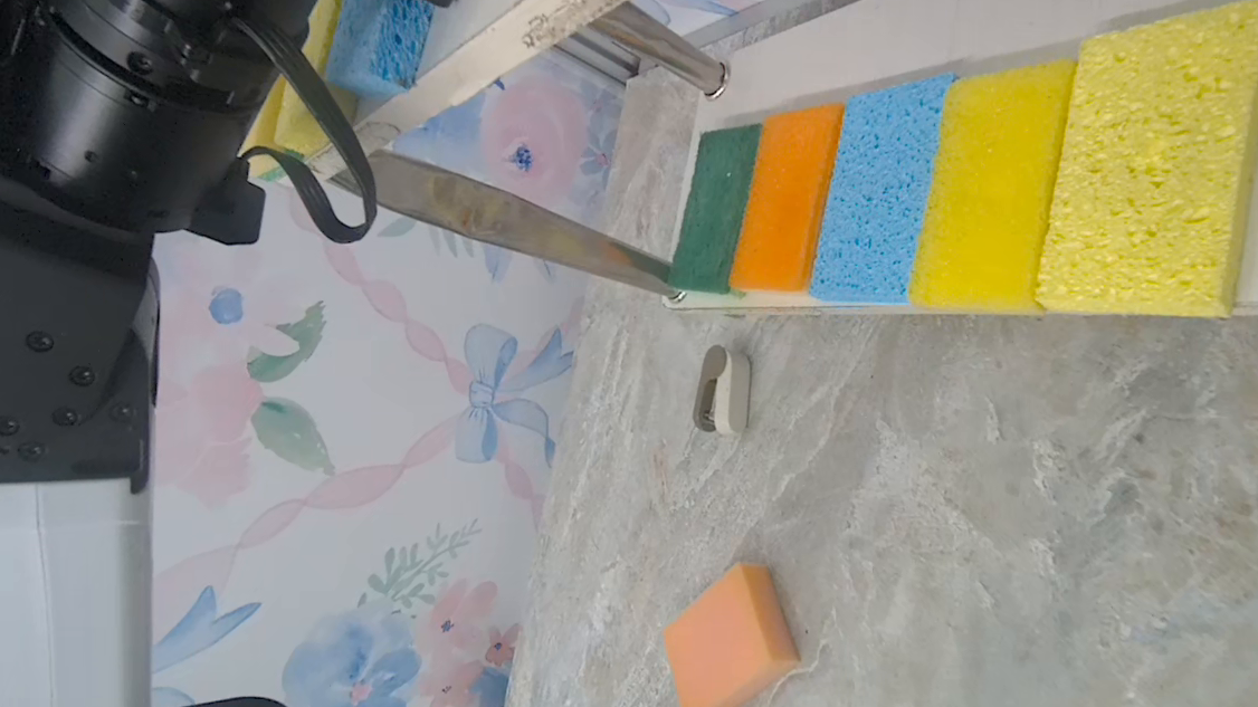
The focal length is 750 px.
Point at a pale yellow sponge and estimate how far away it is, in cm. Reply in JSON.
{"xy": [1170, 95], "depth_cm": 32.2}
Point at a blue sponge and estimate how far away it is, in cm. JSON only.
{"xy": [894, 123], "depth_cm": 43.8}
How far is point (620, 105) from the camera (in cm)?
91.4
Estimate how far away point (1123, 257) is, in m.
0.32
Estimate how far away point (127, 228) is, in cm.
22.4
